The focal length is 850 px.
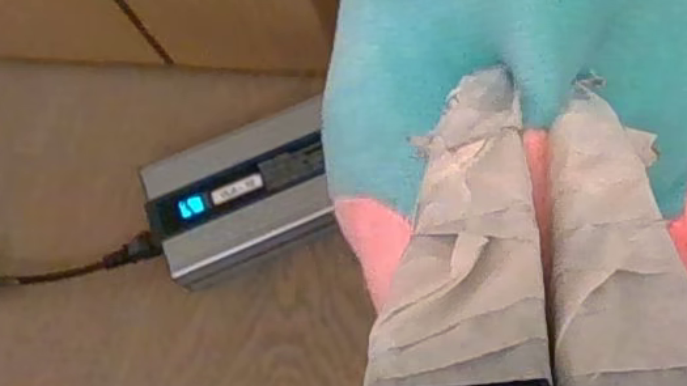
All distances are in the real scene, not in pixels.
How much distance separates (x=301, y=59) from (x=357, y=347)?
0.26 metres

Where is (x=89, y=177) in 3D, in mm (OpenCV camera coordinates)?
(-230, -16, 812)

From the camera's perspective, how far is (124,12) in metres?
0.72

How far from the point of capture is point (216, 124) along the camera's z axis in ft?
2.65

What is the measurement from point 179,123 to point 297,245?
169mm

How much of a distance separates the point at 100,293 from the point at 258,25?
274mm

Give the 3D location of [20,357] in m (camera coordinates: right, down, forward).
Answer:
(-0.274, 0.139, 0.773)

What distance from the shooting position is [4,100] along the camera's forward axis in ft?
2.79

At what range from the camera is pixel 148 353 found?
753 mm

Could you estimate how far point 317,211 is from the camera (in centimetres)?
70.9

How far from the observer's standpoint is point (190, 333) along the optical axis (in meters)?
0.75

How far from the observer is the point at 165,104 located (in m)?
0.82

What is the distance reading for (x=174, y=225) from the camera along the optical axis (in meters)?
0.72

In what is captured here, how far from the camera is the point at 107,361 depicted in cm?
75.8

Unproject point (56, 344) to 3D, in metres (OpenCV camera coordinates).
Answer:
(-0.243, 0.129, 0.771)
